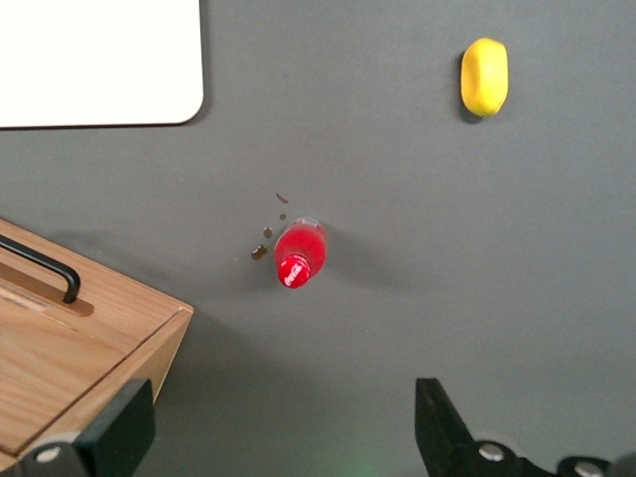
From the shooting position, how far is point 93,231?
553 mm

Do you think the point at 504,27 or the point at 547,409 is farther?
the point at 547,409

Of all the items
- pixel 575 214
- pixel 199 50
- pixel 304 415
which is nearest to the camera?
pixel 199 50

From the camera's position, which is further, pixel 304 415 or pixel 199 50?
pixel 304 415

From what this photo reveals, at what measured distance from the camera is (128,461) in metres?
0.122

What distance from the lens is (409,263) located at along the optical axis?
56.1 cm

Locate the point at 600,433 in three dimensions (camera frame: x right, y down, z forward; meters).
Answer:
(0.378, 0.262, 0.602)

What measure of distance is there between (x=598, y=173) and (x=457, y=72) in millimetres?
213

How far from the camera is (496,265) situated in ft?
1.843

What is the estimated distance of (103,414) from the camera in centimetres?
11.6

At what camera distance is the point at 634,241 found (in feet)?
1.831

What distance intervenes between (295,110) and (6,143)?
36.0cm

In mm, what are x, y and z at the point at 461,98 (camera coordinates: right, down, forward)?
(170, -166, 528)

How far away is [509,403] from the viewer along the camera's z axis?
59.4 cm

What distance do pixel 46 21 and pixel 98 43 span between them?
66mm

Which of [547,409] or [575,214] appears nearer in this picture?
[575,214]

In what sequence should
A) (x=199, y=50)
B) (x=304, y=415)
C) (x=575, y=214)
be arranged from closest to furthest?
(x=199, y=50)
(x=575, y=214)
(x=304, y=415)

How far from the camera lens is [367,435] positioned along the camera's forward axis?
0.600 meters

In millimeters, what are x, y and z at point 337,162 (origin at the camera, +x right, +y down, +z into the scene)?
(23, -93, 540)

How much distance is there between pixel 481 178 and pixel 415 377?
0.268 metres

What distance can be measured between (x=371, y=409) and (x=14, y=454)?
43.3 cm

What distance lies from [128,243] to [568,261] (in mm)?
552

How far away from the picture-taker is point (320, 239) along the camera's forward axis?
18.58 inches
